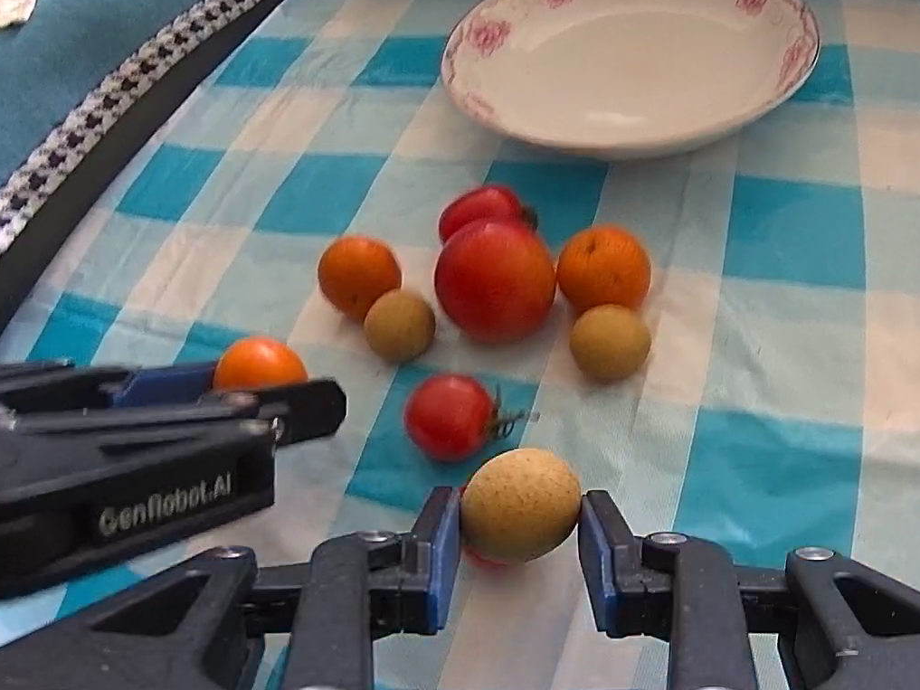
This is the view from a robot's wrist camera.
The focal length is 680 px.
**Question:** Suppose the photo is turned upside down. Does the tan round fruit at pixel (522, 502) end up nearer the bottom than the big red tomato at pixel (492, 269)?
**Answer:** No.

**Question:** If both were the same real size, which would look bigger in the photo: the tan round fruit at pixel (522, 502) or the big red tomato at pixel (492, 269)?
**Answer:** The tan round fruit.

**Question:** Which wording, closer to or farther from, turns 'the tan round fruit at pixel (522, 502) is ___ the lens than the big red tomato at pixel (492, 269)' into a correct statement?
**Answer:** Closer to.

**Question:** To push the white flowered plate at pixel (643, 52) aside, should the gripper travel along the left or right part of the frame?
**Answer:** Right.

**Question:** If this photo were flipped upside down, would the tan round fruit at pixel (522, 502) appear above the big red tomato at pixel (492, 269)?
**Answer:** Yes.

